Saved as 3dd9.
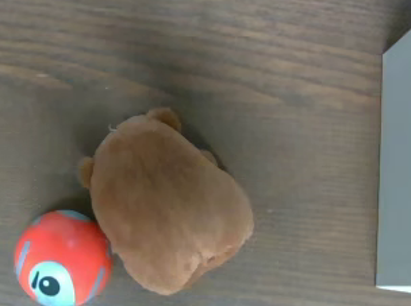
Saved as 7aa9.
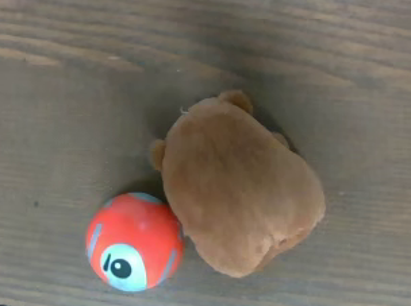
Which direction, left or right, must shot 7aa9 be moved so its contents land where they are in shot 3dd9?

left

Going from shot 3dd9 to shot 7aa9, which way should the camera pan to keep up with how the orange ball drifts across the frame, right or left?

right

